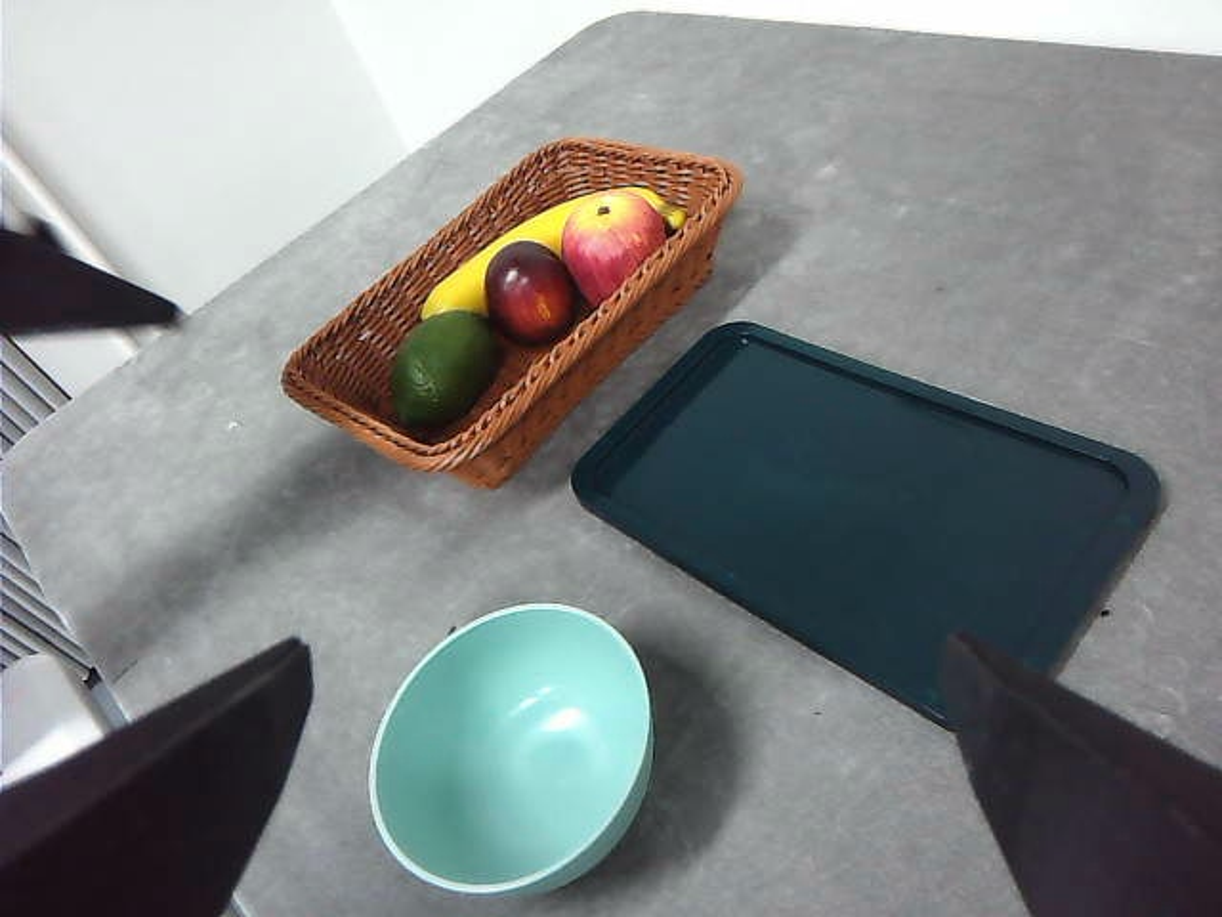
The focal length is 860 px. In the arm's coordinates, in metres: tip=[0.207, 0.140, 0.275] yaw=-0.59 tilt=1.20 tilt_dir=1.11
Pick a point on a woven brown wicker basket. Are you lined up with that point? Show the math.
Woven brown wicker basket: pixel (631, 308)
Spot straight below the gripper: below the picture
Offset right in the picture: about -0.053 m
Offset up in the picture: about 0.363 m
Picture right, in the arm's axes = (cos(yaw), sin(yaw)) = (cos(-0.59), sin(-0.59)) = (0.831, -0.556)
Picture up, in the arm's axes = (-sin(yaw), cos(yaw)) = (0.556, 0.831)
Move = offset right * picture right + offset up * picture up = -0.053 * (0.831, -0.556) + 0.363 * (0.556, 0.831) = (0.158, 0.331) m
Goal = tip + move = (0.207, 0.140) + (0.158, 0.331) = (0.365, 0.471) m
Length of the move = sqrt(0.158^2 + 0.331^2) = 0.367 m
Lined up (within 0.02 m)? 0.367 >= 0.02, so no
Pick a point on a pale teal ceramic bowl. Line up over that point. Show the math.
Pale teal ceramic bowl: pixel (514, 749)
Spot straight below the gripper: below the picture
Offset right in the picture: about -0.129 m
Offset up in the picture: about 0.126 m
Picture right, in the arm's axes = (cos(yaw), sin(yaw)) = (cos(-0.59), sin(-0.59)) = (0.831, -0.556)
Picture up, in the arm's axes = (-sin(yaw), cos(yaw)) = (0.556, 0.831)
Move = offset right * picture right + offset up * picture up = -0.129 * (0.831, -0.556) + 0.126 * (0.556, 0.831) = (-0.037, 0.176) m
Goal = tip + move = (0.207, 0.140) + (-0.037, 0.176) = (0.170, 0.316) m
Length of the move = sqrt((-0.037)^2 + 0.176^2) = 0.180 m
Lined up already (within 0.02 m)? 0.180 >= 0.02, so no
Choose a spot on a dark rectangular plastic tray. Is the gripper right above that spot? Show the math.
Dark rectangular plastic tray: pixel (867, 509)
Spot straight below the gripper: below the picture
Offset right in the picture: about 0.052 m
Offset up in the picture: about 0.228 m
Picture right, in the arm's axes = (cos(yaw), sin(yaw)) = (cos(-0.59), sin(-0.59)) = (0.831, -0.556)
Picture up, in the arm's axes = (-sin(yaw), cos(yaw)) = (0.556, 0.831)
Move = offset right * picture right + offset up * picture up = 0.052 * (0.831, -0.556) + 0.228 * (0.556, 0.831) = (0.170, 0.161) m
Goal = tip + move = (0.207, 0.140) + (0.170, 0.161) = (0.377, 0.301) m
Length of the move = sqrt(0.170^2 + 0.161^2) = 0.234 m
Lined up (within 0.02 m)? 0.234 >= 0.02, so no
